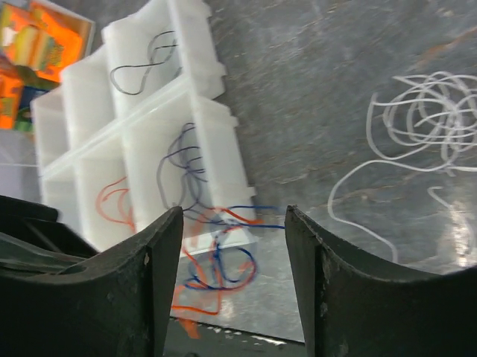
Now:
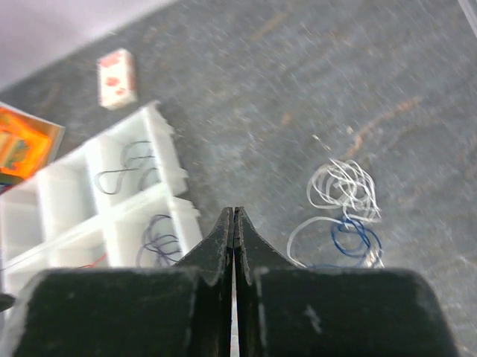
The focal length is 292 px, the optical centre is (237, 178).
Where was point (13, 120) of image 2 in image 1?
[45, 16]
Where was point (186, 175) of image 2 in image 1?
[224, 72]
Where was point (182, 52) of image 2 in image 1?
out of view
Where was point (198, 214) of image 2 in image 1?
[236, 123]
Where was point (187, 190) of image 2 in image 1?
[224, 91]
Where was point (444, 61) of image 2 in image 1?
out of view
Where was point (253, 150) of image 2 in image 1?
[317, 30]
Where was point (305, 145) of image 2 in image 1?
[405, 13]
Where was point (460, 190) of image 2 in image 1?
out of view
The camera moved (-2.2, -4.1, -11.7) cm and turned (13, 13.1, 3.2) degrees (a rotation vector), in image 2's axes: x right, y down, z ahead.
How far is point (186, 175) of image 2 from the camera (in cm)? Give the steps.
In image 1: (224, 72)
Lens distortion: small
Corrected for the turn = (224, 72) rotated by (-13, -13.1, -3.2) degrees = (153, 143)
Shift in x = 153 - 186 = -33 px
Pixels from centre = 153 - 237 = -84 px
Depth = (focal length · move right - pixels from centre · move ahead) / shift = (292 · (-2.2) - (-84) · (-11.7)) / (-33) = (-642.4 - 982.8) / (-33) = -1625.2 / (-33) = 49.2 cm
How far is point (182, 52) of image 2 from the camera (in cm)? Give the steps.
In image 1: out of view, so can't triangulate
Depth by eye ≈ 55.6 cm
